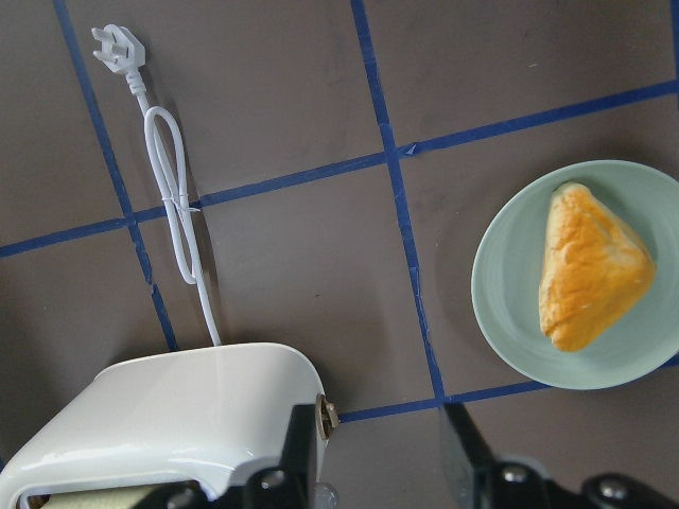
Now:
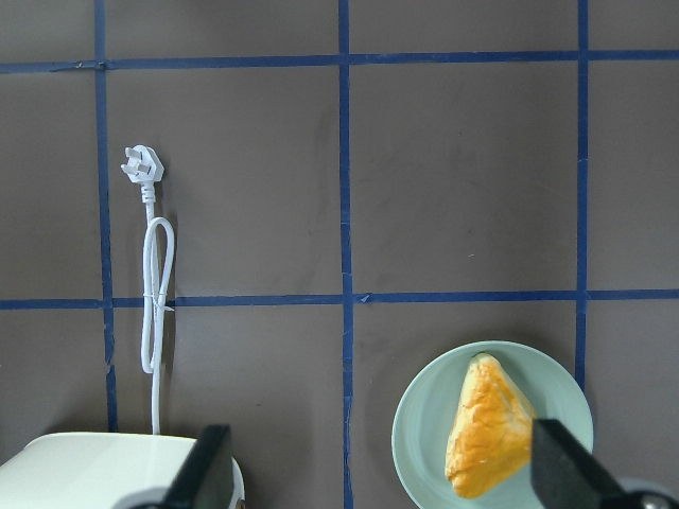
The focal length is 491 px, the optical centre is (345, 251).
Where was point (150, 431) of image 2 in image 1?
[211, 343]
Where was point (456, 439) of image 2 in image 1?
[549, 288]
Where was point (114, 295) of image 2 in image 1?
[134, 209]
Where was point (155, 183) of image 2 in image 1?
[140, 69]
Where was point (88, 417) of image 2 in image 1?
[146, 341]
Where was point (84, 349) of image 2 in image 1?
[121, 273]
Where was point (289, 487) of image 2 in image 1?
[370, 374]
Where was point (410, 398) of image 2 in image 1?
[486, 253]
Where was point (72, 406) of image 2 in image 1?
[128, 334]
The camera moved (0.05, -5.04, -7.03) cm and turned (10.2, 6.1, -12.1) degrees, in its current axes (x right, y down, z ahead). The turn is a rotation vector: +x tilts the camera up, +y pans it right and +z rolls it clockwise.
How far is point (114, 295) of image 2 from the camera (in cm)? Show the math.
In image 1: (134, 209)
Lens distortion: small
Corrected for the turn = (134, 209) rotated by (-10.2, -6.1, 12.1) degrees = (76, 245)
Shift in y = 245 - 295 = -50 px
Pixels from centre = 245 - 251 = -6 px
Depth = (focal length * move down - pixels from centre * move ahead) / shift = (491 * (-5.04) - (-6) * (-7.03)) / (-50) = (-2474.64 - 42.18) / (-50) = -2516.82 / (-50) = 50.3 cm
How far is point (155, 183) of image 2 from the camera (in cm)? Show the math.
In image 1: (140, 69)
Lens distortion: small
Corrected for the turn = (140, 69) rotated by (-10.2, -6.1, 12.1) degrees = (124, 114)
Shift in y = 114 - 183 = -69 px
Pixels from centre = 114 - 251 = -137 px
Depth = (focal length * move down - pixels from centre * move ahead) / shift = (491 * (-5.04) - (-137) * (-7.03)) / (-69) = (-2474.64 - 963.11) / (-69) = -3437.75 / (-69) = 49.8 cm
